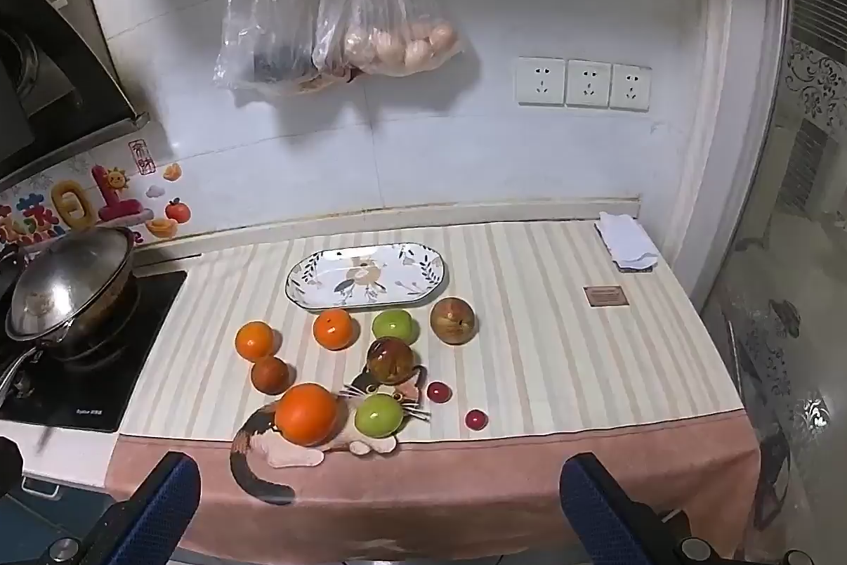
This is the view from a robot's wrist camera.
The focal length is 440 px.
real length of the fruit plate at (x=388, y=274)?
Approximately 0.279m.
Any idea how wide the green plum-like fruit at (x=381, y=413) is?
Somewhere near 0.061m.
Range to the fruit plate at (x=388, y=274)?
The fruit plate at (x=388, y=274) sits about 0.766m away.
